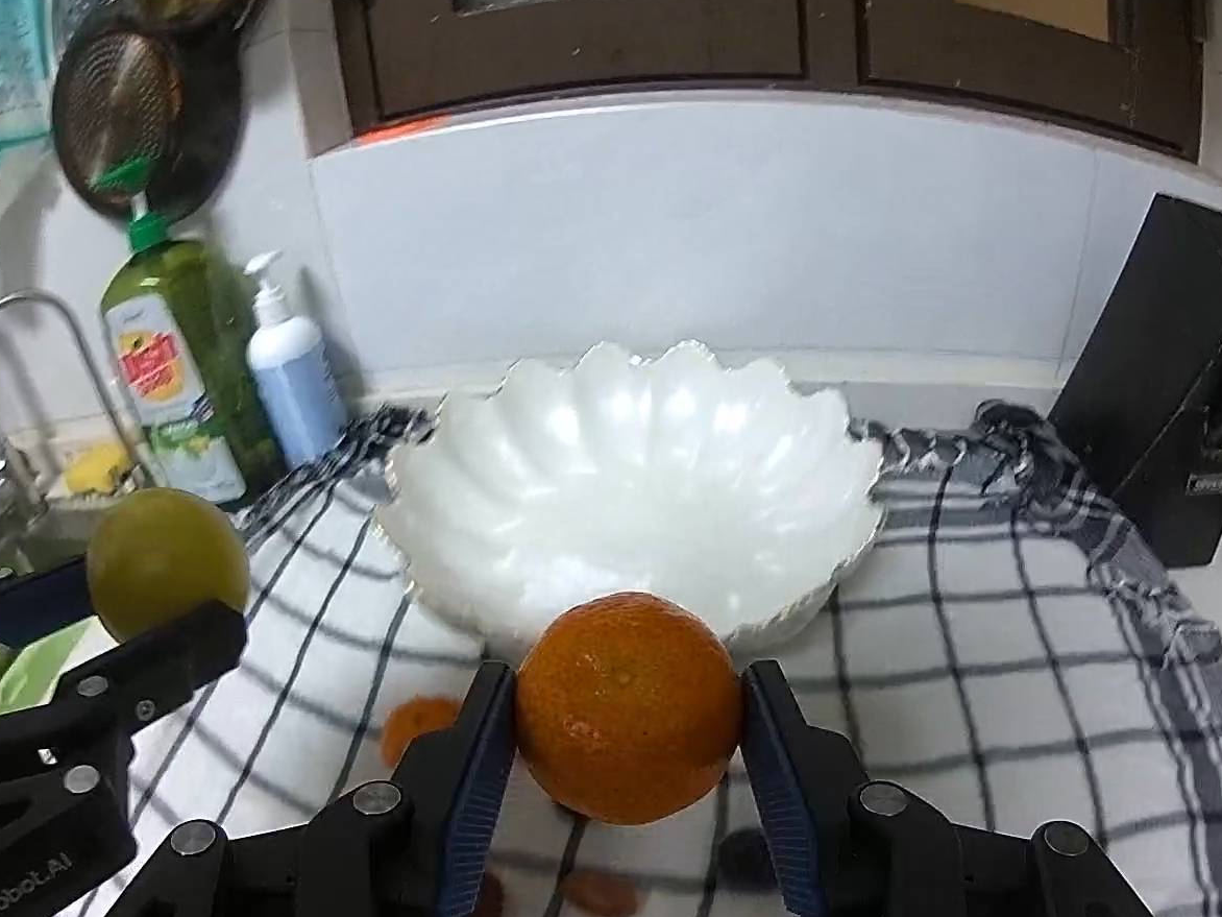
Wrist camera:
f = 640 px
Query: the orange at 627,701 how wide
Use a full sentence.
Result: The breadth of the orange at 627,701 is about 4.1cm.
Query: How far from the green dish soap bottle at 175,311 is the orange at 627,701? Use a full sentence.
Result: The green dish soap bottle at 175,311 lies at a distance from the orange at 627,701 of about 44.5cm.
